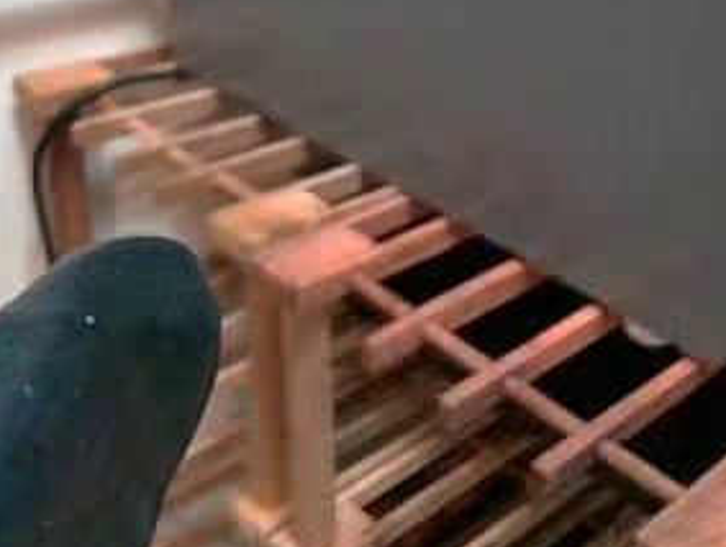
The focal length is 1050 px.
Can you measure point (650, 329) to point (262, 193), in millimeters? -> About 207 mm
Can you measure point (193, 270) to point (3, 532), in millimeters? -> About 38 mm
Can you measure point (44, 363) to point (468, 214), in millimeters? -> About 434 mm
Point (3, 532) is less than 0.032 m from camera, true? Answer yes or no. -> No
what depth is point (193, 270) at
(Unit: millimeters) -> About 99 mm
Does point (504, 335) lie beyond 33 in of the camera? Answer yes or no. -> No
